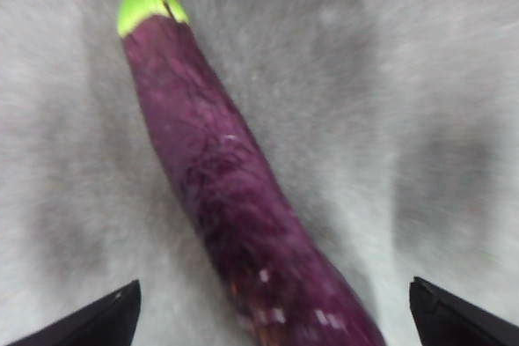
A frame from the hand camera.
How far is the fingertip position from the purple eggplant? approximately 2.7 cm
